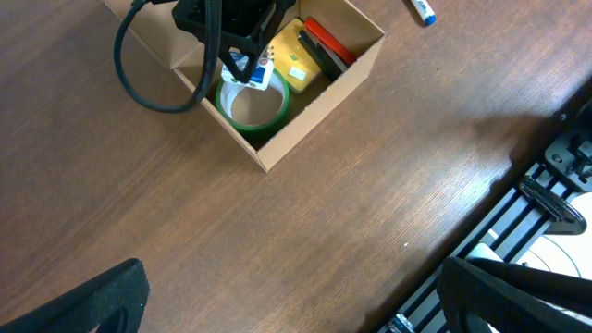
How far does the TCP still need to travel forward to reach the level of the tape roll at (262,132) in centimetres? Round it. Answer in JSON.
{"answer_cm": 28}

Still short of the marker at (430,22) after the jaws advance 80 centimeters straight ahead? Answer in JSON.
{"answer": false}

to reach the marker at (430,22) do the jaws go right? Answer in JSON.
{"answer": true}

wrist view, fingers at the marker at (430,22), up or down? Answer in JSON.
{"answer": "up"}

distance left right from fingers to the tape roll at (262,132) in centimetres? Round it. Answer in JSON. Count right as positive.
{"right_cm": -4}

